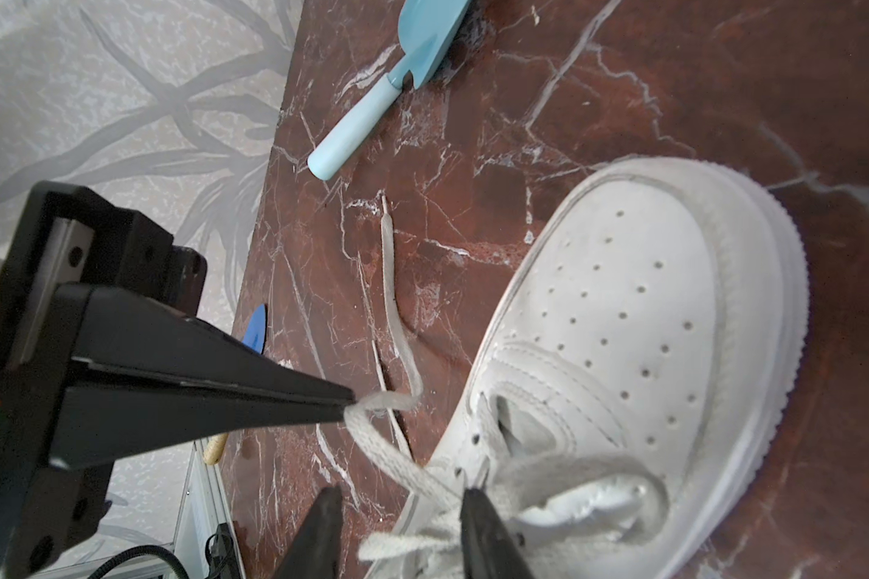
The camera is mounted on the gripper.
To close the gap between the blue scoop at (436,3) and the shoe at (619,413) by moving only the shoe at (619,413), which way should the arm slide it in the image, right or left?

left

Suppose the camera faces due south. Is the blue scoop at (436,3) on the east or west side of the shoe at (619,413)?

east

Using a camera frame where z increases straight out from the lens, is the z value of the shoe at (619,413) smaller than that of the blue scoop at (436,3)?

yes

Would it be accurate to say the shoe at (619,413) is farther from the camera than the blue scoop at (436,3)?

no

